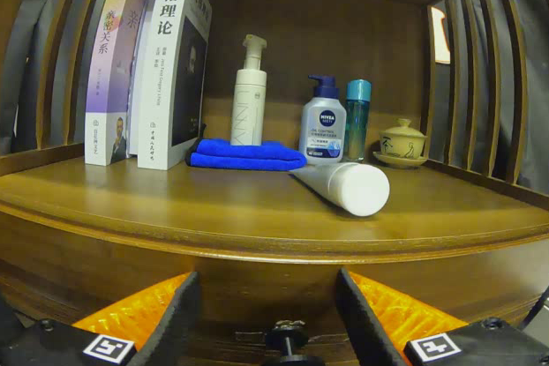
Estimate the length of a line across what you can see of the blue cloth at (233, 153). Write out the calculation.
Physical size ~ 12.8 cm
Edge pixels: (193, 152), (304, 157)
Apparent size = sqrt((304 - 193)**2 + (157 - 152)**2) = 111 px
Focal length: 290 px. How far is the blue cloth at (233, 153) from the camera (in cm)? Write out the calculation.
Depth = focal length * physical size / apparent size = 290 * 12.8 / 111 = 33.4 cm
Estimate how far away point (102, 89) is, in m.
0.258
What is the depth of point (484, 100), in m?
0.317
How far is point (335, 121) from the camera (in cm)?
37.8
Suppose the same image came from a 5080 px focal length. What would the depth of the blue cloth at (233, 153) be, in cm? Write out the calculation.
Depth = focal length * physical size / apparent size = 5080 * 12.8 / 111 = 585.8 cm
